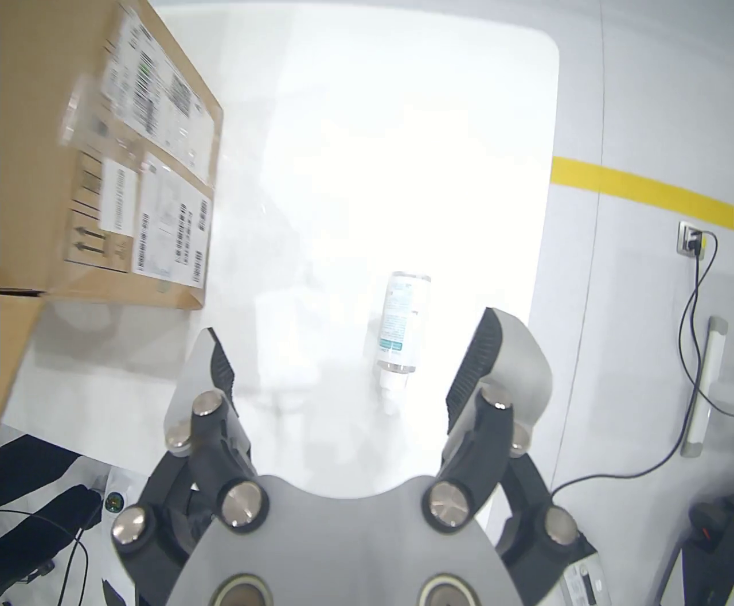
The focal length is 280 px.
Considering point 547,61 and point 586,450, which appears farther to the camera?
point 586,450

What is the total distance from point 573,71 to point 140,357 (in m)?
1.568

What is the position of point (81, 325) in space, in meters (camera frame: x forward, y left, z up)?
(0.324, 0.347, -0.024)

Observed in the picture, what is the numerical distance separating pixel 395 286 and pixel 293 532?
8.96 inches

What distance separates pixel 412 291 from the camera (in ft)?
0.882

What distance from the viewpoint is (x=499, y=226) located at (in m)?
0.306

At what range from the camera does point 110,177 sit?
0.613 ft

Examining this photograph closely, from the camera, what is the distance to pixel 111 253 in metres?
0.197

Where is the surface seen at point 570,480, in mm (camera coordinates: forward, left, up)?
(803, -621, -522)

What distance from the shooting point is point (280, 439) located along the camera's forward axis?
312 millimetres

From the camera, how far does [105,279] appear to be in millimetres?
195

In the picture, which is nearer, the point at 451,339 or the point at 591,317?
the point at 451,339

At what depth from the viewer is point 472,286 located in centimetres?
30.5

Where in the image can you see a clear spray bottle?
[397, 327]

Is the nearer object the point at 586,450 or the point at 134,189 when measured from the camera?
the point at 134,189

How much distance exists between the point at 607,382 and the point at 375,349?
3.049 ft

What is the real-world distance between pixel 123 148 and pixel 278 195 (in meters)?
0.149

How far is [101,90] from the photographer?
16.9 cm
